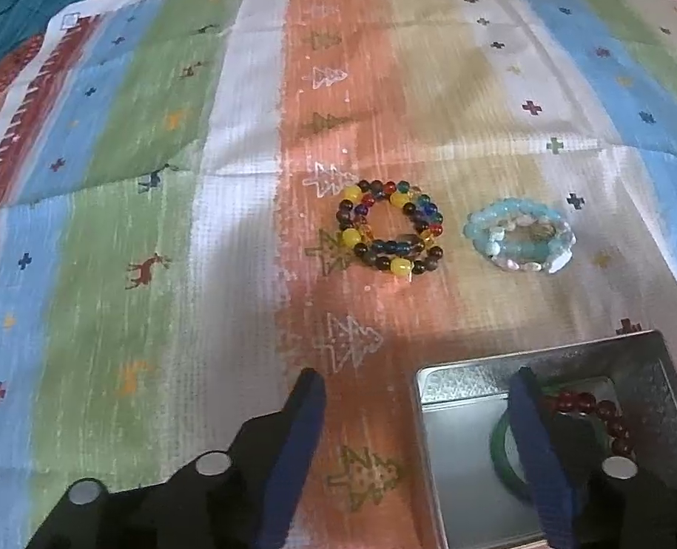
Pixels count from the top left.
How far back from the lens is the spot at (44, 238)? 33.3 centimeters, roughly.
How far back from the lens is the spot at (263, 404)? 25.3 centimeters, roughly.
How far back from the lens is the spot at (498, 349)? 27.1 centimeters, roughly.
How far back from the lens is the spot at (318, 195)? 34.0 centimeters, roughly.
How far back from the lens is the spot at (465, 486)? 22.6 centimeters, roughly.
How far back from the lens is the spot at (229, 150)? 36.4 centimeters, roughly.
